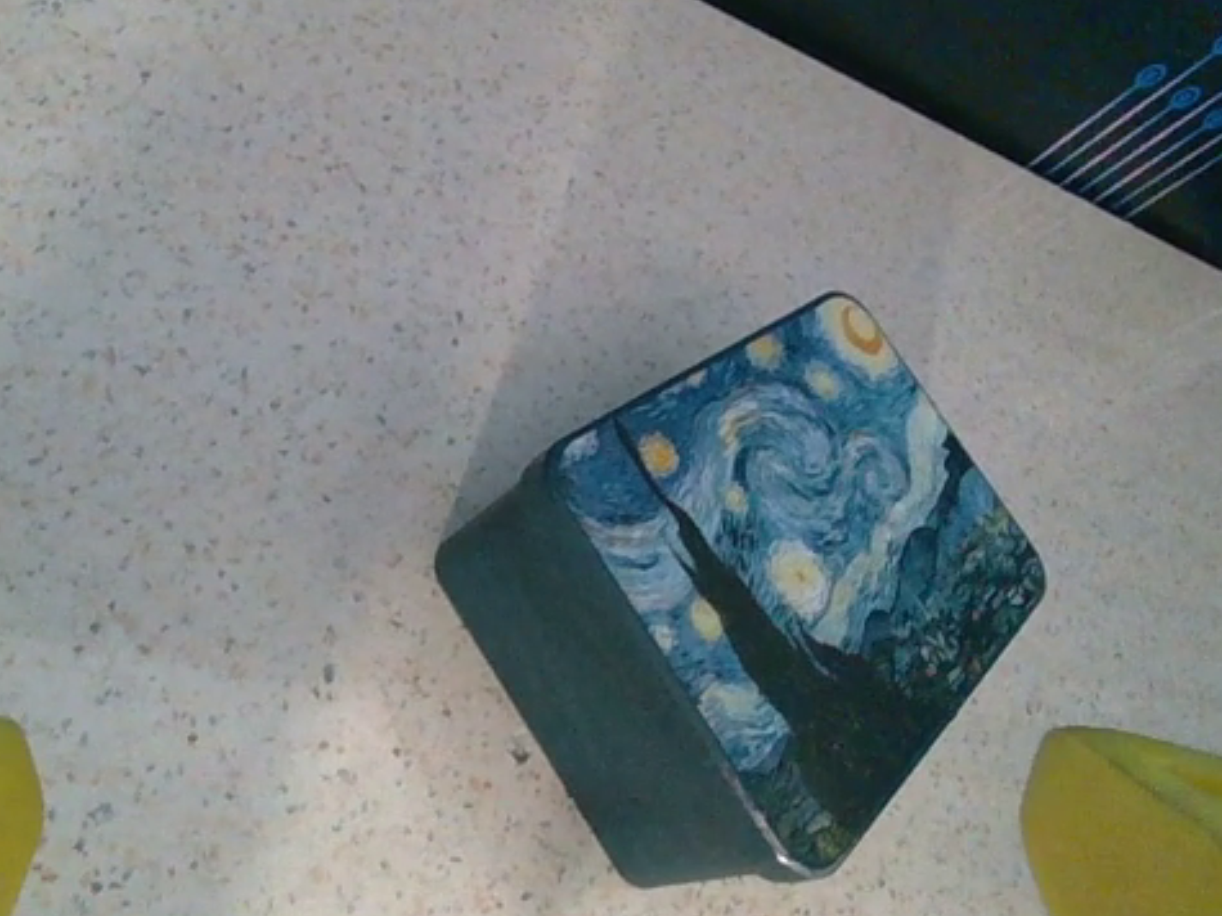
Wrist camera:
The swirl-printed box lies at roughly 27.3 cm from the camera.
The swirl-printed box is approximately 12.8 cm in width.
